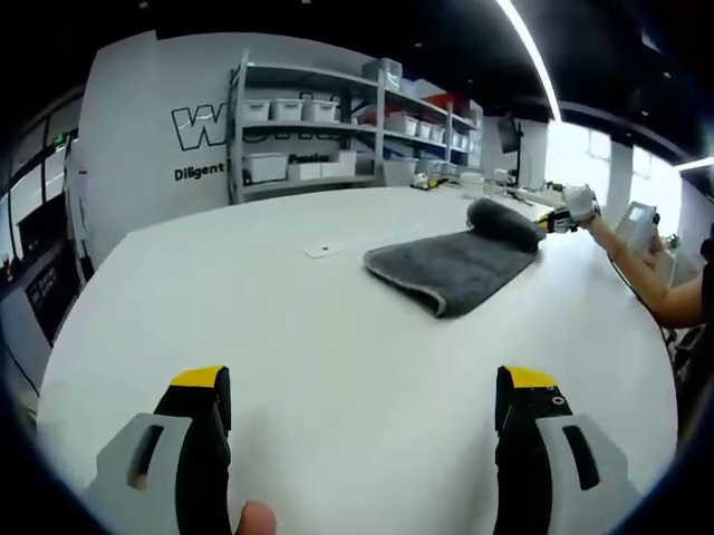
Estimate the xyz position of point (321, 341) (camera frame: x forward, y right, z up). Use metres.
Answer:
(0.192, -0.034, -0.063)

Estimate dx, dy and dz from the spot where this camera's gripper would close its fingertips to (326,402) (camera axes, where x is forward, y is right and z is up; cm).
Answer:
(1.2, -2.1, -3.9)

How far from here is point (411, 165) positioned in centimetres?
271.9

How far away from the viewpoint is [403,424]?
123mm

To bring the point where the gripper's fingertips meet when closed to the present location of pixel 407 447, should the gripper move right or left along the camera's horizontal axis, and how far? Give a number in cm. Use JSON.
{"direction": "right", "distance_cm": 3.0}

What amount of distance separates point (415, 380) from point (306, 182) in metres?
2.189

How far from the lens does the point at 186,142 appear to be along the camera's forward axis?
1598 millimetres

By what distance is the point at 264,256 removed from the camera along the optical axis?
1.140 ft

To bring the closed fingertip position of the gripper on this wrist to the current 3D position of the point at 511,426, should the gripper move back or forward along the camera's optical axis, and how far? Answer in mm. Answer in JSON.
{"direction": "back", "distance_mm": 63}

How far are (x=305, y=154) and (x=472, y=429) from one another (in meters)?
2.924

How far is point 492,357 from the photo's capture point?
171 mm

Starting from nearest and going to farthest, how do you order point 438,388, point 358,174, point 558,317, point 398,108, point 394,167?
point 438,388 < point 558,317 < point 394,167 < point 358,174 < point 398,108

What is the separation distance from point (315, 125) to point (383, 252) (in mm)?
2052

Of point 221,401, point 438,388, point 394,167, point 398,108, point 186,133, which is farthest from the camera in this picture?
point 398,108

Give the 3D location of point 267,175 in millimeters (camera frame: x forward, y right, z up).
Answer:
(1997, -893, 869)

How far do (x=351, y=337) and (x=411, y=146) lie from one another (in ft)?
13.537

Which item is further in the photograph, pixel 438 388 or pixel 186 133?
pixel 186 133

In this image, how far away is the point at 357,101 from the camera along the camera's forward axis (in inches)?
105.10

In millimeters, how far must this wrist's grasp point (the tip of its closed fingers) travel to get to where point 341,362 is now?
54

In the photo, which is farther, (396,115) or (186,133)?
(396,115)

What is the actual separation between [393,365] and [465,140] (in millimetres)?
4654

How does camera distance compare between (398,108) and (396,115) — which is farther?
(398,108)

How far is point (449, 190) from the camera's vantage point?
1.308m

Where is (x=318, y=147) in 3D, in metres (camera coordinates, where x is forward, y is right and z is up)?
(2.614, -0.528, 1.470)

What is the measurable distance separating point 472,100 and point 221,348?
19.337 ft

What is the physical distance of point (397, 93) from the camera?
2.306 metres

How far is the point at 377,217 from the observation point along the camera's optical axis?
0.578 m
